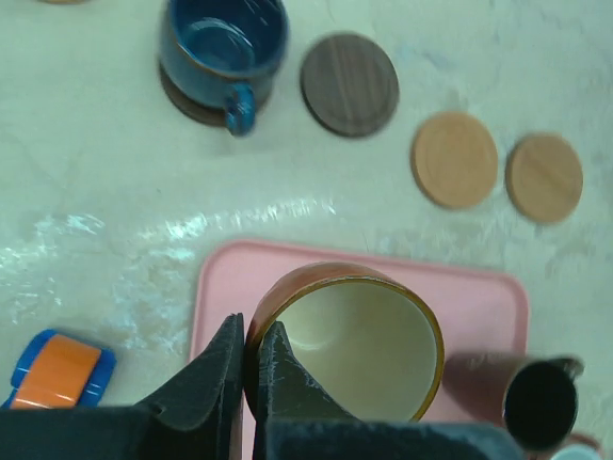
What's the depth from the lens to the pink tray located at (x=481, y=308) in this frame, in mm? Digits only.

384

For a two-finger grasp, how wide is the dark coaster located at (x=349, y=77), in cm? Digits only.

8.8

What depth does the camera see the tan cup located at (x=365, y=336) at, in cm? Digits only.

15.9

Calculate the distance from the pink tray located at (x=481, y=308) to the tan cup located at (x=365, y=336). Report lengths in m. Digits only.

0.274

